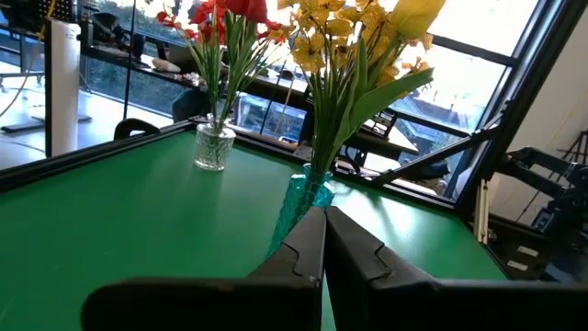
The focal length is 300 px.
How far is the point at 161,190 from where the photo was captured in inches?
18.54

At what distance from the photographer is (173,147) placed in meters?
0.65

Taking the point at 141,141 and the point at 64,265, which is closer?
the point at 64,265

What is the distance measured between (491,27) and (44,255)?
3.69 meters

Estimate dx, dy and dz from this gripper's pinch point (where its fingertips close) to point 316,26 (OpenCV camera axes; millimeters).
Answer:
(7, -140, 143)

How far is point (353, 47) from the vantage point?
10.40 inches

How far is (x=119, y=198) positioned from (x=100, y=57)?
2.10 m

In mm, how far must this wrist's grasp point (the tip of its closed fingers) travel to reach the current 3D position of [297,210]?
235

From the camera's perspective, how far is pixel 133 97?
318.5cm

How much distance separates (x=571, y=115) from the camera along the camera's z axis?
108.67 inches

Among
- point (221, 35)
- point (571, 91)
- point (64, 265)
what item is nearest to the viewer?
point (64, 265)

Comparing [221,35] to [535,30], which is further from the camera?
[535,30]

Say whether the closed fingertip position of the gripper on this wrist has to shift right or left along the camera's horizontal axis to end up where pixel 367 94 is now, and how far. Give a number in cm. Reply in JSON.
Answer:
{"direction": "right", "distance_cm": 5.5}

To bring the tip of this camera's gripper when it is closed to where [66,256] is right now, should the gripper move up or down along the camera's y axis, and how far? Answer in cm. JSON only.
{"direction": "down", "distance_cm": 7.2}

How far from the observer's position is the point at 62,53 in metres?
1.76

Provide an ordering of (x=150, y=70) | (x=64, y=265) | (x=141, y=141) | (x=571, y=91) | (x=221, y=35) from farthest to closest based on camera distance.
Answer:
(x=571, y=91) > (x=150, y=70) > (x=141, y=141) > (x=221, y=35) > (x=64, y=265)

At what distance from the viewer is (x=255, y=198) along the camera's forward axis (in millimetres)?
538

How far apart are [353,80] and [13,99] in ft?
11.63

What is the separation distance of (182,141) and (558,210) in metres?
0.93

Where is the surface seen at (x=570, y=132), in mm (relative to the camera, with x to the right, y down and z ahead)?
(2608, -336, 2809)

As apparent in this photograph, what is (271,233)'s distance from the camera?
0.45m

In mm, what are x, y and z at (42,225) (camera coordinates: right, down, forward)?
(-286, 65, 331)

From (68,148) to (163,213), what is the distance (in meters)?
2.16

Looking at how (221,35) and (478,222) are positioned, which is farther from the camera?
(478,222)

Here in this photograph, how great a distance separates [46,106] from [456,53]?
358.1cm

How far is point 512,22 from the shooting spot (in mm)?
2846

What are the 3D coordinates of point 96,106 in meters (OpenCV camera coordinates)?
(-2.211, -0.684, 3.260)
